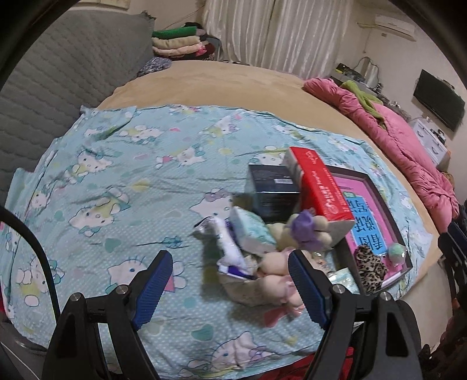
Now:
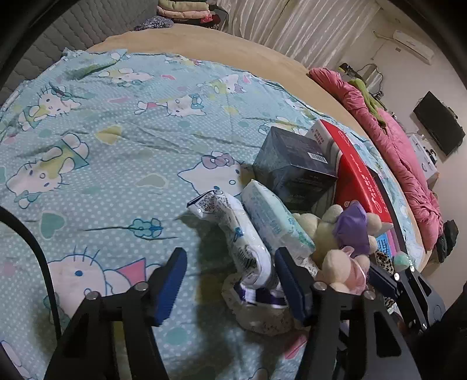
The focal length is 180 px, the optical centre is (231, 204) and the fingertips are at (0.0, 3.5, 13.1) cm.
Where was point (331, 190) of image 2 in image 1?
[299, 202]
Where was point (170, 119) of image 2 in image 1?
[181, 169]
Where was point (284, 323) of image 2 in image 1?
[256, 295]
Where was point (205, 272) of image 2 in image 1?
[208, 265]
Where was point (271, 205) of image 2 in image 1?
[241, 221]
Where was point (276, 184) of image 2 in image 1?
[254, 206]
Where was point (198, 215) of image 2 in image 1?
[201, 232]
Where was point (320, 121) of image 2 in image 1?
[290, 148]
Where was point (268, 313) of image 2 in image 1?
[246, 288]
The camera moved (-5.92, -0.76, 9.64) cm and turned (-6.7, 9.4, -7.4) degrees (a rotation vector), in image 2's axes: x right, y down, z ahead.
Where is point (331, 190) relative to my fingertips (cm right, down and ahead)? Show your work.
Match in image 1: (299, 202)
Lens distortion: too large to triangulate
Depth by eye ≈ 19.6 cm
Right of the camera ≈ 12.3 cm
Down from the camera ≈ -1.7 cm
Offset = (right, down, depth) - fingertips = (12.3, -1.7, 19.6) - (0.0, 3.5, 13.1) = (12.3, -5.2, 6.5) cm
Between the fingers? no
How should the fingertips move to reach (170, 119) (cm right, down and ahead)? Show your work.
Match in image 1: (181, 169)
Lens distortion: too large to triangulate
Depth by eye ≈ 22.2 cm
Right of the camera ≈ -8.6 cm
Down from the camera ≈ -11.9 cm
Offset = (right, down, depth) - fingertips = (-8.6, -11.9, 22.2) - (0.0, 3.5, 13.1) = (-8.6, -15.4, 9.1) cm
Between the fingers? no
